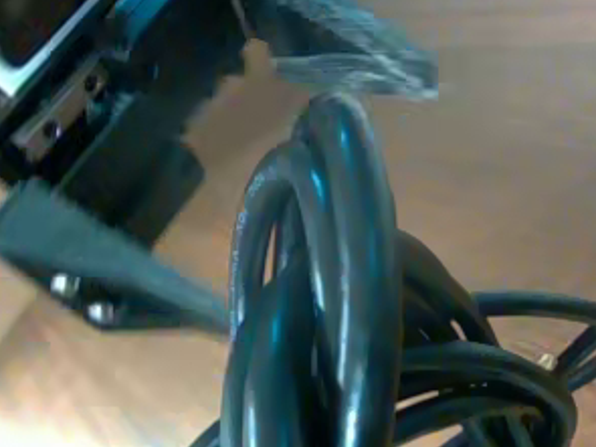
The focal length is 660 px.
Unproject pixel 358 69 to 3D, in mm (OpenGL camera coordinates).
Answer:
(20, 51, -220)

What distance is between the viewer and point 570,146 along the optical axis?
1.610 ft

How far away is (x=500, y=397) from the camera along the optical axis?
120mm

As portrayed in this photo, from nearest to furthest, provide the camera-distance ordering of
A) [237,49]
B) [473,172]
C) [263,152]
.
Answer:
[237,49]
[473,172]
[263,152]

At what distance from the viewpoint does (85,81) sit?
20.9 cm

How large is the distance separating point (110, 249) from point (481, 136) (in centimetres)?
44.2

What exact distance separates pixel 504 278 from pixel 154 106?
31.6 cm

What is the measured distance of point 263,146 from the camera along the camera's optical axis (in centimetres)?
78.6

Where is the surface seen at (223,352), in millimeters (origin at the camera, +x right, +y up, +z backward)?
(-70, -121, -612)

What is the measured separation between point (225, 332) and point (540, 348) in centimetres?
29.9

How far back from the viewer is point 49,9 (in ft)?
0.580

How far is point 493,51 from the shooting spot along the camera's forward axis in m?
0.616

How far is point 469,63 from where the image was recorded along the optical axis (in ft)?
2.062

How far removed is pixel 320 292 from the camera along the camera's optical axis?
0.083 meters

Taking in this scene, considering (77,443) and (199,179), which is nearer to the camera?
(199,179)

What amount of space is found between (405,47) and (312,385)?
0.144 meters

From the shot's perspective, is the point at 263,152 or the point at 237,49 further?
the point at 263,152

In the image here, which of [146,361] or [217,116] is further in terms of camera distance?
[217,116]

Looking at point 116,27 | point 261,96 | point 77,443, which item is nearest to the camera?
point 116,27

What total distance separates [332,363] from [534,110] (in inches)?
19.99

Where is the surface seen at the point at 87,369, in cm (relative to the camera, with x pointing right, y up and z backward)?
(-24.2, -16.8, -75.3)

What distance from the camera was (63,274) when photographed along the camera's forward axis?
6.92 inches

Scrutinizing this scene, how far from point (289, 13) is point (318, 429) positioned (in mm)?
170
